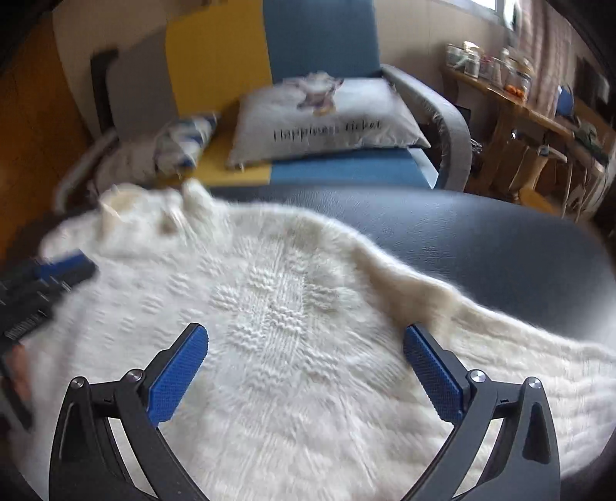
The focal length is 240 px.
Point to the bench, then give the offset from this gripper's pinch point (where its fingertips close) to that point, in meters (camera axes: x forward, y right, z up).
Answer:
[480, 239], offset (0.022, 0.141, 0.050)

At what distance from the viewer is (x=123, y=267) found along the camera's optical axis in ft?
0.524

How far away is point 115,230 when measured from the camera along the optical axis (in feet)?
0.615

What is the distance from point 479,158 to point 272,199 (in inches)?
38.67

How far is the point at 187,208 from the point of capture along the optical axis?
18.0 cm

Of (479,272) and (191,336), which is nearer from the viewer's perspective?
(191,336)

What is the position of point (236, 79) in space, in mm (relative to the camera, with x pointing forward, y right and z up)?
(629, -233, 615)

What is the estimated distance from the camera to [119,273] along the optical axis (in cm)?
15.7

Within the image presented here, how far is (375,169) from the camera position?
520 mm

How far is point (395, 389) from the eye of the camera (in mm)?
96

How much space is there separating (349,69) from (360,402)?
0.872 metres

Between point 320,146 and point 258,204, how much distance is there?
1.500ft

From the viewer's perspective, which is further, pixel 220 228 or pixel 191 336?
pixel 220 228

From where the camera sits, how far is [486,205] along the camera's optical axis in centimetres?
17.2

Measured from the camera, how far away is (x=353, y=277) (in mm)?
129

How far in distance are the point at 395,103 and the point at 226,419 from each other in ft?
2.371

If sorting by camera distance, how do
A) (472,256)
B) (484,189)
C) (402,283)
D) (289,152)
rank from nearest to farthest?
(402,283) < (472,256) < (289,152) < (484,189)

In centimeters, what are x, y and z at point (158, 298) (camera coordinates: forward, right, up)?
(14.0, -10.1, -2.9)
